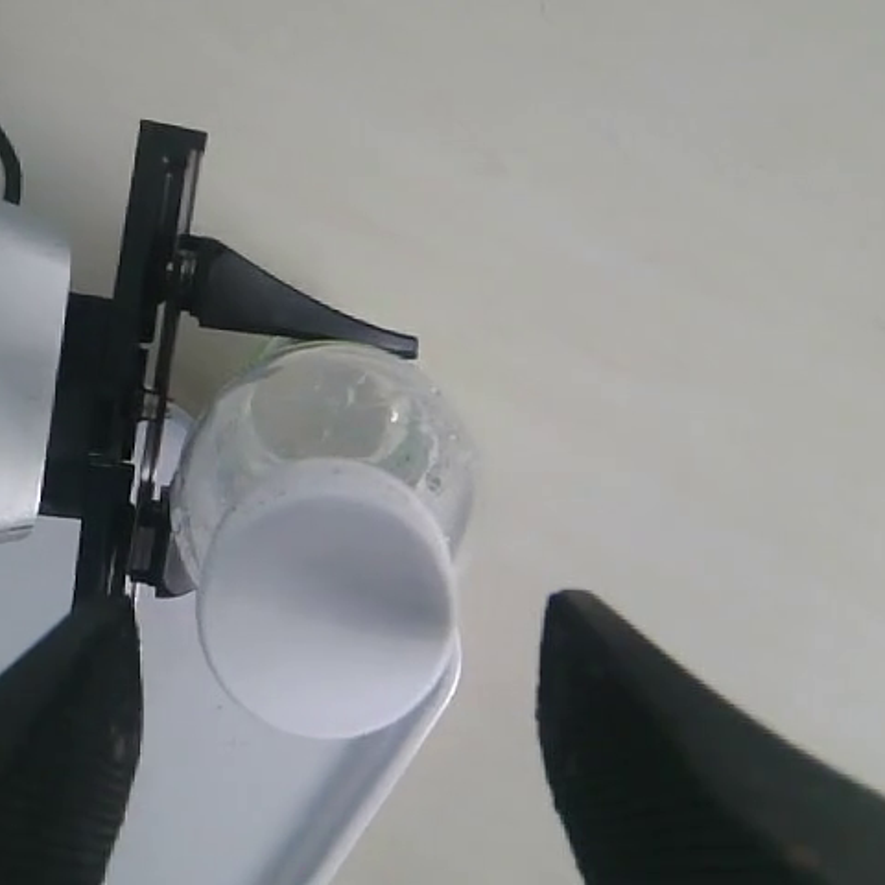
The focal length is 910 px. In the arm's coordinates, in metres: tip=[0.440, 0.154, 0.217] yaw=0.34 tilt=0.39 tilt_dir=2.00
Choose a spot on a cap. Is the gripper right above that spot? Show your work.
Cap: at (327, 618)
Where the gripper would land: (345, 640)
Error right in the picture ≈ -0.002 m
Error up in the picture ≈ 0.003 m
Picture right, in the arm's axes = (cos(yaw), sin(yaw)) = (cos(0.34), sin(0.34)) = (0.943, 0.333)
Picture up, in the arm's axes = (-sin(yaw), cos(yaw)) = (-0.333, 0.943)
Move = error right * picture right + error up * picture up = -0.002 * (0.943, 0.333) + 0.003 * (-0.333, 0.943) = (-0.003, 0.002) m
New position = tip + move = (0.440, 0.154) + (-0.003, 0.002) = (0.437, 0.156) m
Length of the move = sqrt((-0.003)^2 + 0.002^2) = 0.004 m
Lined up (within 0.02 m)? 0.004 < 0.02, so yes
